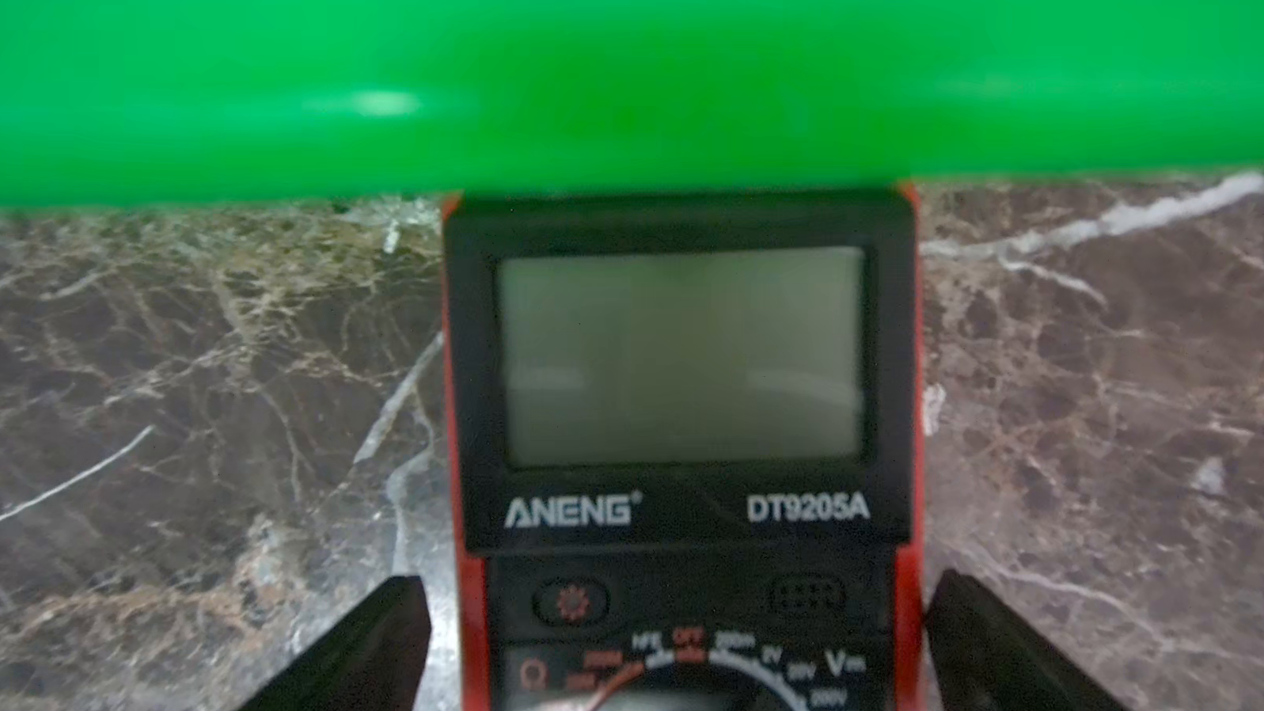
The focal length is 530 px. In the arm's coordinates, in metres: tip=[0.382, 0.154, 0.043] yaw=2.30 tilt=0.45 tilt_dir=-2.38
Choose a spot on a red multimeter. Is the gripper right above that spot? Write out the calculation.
Red multimeter: at (683, 395)
Going straight down, the gripper lands at: (678, 608)
Gap right in the picture ≈ 0.001 m
Gap up in the picture ≈ 0.035 m
Picture right, in the arm's axes = (cos(yaw), sin(yaw)) = (cos(2.30), sin(2.30)) = (-0.666, 0.746)
Picture up, in the arm's axes = (-sin(yaw), cos(yaw)) = (-0.746, -0.666)
Move = gap right · picture right + gap up · picture up = 0.001 · (-0.666, 0.746) + 0.035 · (-0.746, -0.666) = (-0.027, -0.023) m
New position = tip + move = (0.382, 0.154) + (-0.027, -0.023) = (0.355, 0.131) m
Distance to move = √((-0.027)² + (-0.023)²) = 0.035 m
Lined up (within 0.02 m)? 0.035 ≥ 0.02, so no
